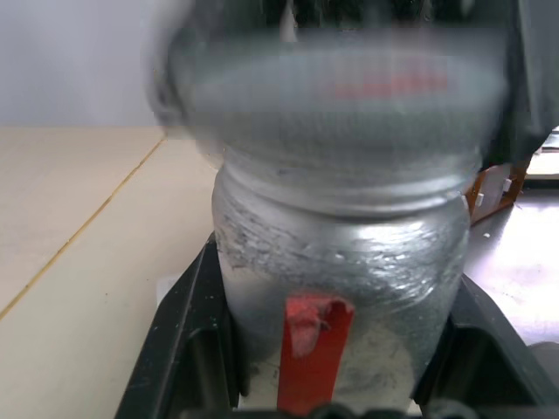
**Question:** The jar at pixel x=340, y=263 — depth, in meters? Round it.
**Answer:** Roughly 0.05 meters from the viewpoint.

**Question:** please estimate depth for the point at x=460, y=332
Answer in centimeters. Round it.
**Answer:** 6 centimeters.

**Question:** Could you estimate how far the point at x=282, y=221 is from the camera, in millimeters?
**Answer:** Depth: 53 millimeters.

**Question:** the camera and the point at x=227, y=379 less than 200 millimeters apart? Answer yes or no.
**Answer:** yes

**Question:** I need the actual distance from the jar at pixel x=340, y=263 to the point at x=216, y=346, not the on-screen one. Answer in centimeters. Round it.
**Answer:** My estimate is 3 centimeters.

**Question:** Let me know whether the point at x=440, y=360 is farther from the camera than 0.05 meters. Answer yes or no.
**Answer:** yes

